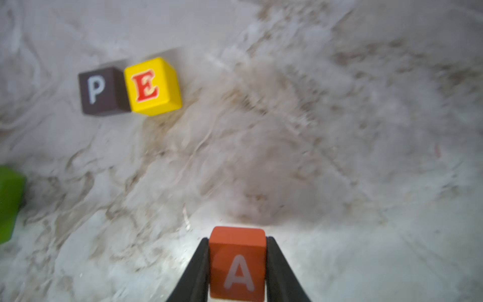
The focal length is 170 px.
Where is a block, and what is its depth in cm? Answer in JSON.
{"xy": [237, 244], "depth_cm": 7.8}
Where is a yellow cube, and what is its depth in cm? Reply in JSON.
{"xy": [151, 80], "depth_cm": 11.3}
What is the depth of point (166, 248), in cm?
13.6
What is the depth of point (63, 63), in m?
0.145
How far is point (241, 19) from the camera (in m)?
0.124
